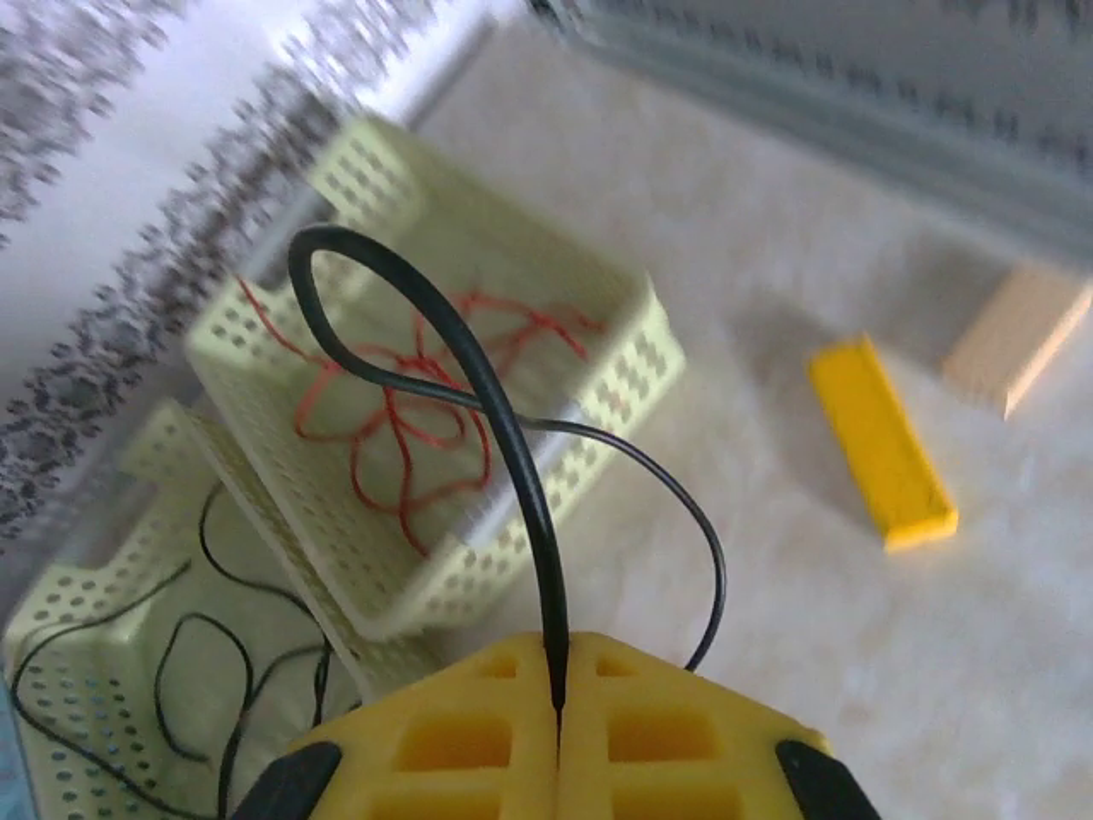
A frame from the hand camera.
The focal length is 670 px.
Please work out how wide the yellow block at (x=880, y=445) is.
roughly 3.1 centimeters
Give the depth of the yellow block at (x=880, y=445) relative to the camera.
I'd say 28.8 centimeters.
What's the real length of the yellow block at (x=880, y=445), longest dimension?
I'd put the yellow block at (x=880, y=445) at 9.6 centimeters.
Tell me the distance from the viewpoint to the tan block at (x=1018, y=337).
About 27.7 centimeters from the camera.
